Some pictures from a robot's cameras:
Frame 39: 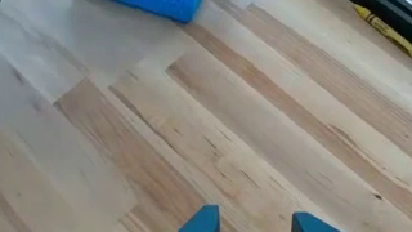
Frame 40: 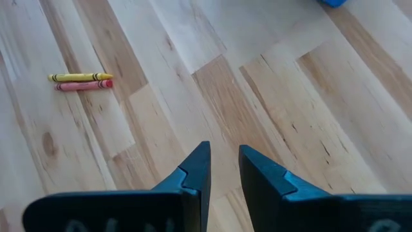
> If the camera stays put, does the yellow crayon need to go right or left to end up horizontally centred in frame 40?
right
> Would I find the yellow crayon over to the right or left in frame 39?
right
